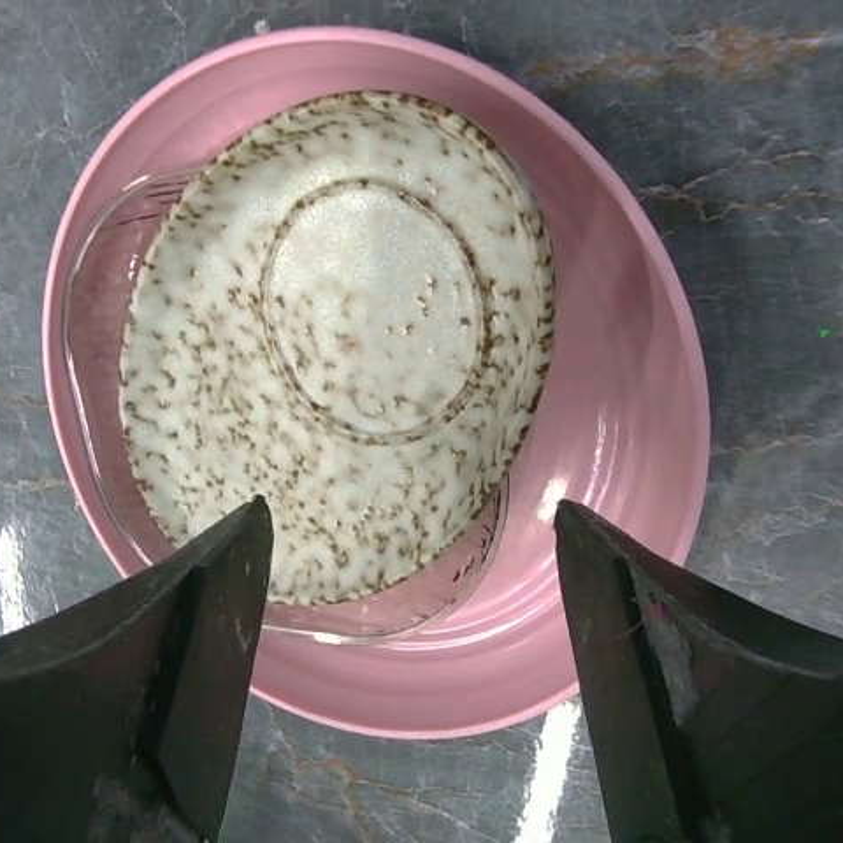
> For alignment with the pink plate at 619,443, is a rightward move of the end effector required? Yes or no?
yes
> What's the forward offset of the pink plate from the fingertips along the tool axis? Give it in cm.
3.3 centimeters
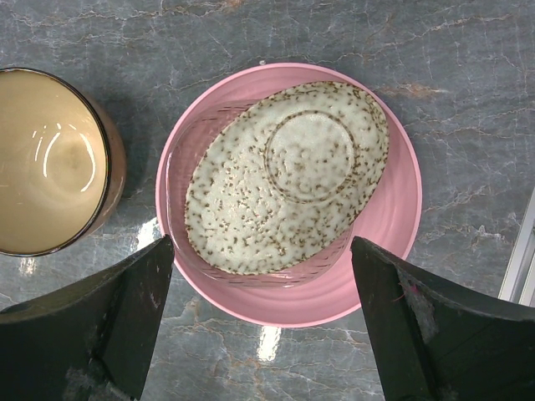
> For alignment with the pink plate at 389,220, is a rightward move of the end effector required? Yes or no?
yes
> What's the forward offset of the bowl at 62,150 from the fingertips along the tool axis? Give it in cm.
13.2 centimeters
